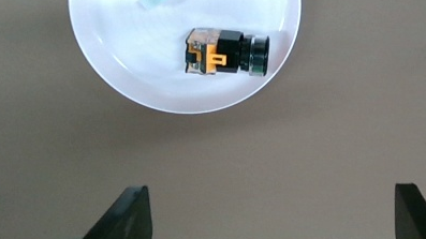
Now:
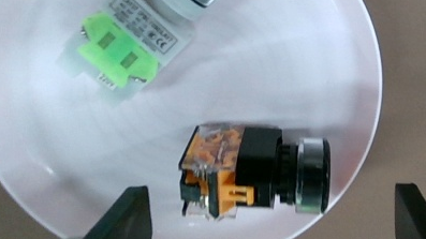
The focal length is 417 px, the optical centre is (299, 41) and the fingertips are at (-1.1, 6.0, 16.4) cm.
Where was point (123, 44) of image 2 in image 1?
out of view
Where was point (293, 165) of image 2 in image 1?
[248, 48]
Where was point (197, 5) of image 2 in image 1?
out of view
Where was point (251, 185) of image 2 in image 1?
[225, 54]
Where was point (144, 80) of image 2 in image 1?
out of view
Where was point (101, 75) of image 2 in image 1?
out of view
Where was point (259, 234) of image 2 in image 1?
[227, 93]
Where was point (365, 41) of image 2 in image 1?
out of view
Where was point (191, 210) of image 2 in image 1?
[190, 69]
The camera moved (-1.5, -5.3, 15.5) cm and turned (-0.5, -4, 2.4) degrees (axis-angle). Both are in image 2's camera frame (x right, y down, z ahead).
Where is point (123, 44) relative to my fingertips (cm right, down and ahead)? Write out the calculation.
Match in image 1: out of view, so can't triangulate
Estimated depth ≈ 16.9 cm
Right of the camera = (x - centre x) · depth / focal length = (123 - 299) · 16.9 / 417 = -7.1 cm
Down from the camera = (y - centre y) · depth / focal length = (44 - 41) · 16.9 / 417 = 0.1 cm
Offset = (right, down, depth) - fingertips = (-7.1, 0.1, 16.9) - (-1.1, 6.0, 16.4) = (-6.0, -5.9, 0.5) cm
Between the fingers? no
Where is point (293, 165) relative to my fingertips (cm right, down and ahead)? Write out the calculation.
Match in image 1: (248, 48)
Lens distortion: small
With the camera's turn undone = (248, 48) rotated by (0.5, 4, -2.4) degrees = (278, 46)
Parallax in y = 46 - 165 = -119 px
Pixels from centre = 46 - 41 = 5 px
Depth = (focal length · move down - pixels from centre · move ahead) / parallax = (417 · (-5.3) - 5 · 15.5) / (-119) = (-2210.1 - 77.5) / (-119) = -2287.6 / (-119) = 19.2 cm
Right of the camera = (x - centre x) · depth / focal length = (293 - 299) · 19.2 / 417 = -0.3 cm
Down from the camera = (y - centre y) · depth / focal length = (165 - 41) · 19.2 / 417 = 5.7 cm
Offset = (right, down, depth) - fingertips = (-0.3, 5.7, 19.2) - (-1.1, 6.0, 16.4) = (0.8, -0.3, 2.8) cm
Between the fingers? no
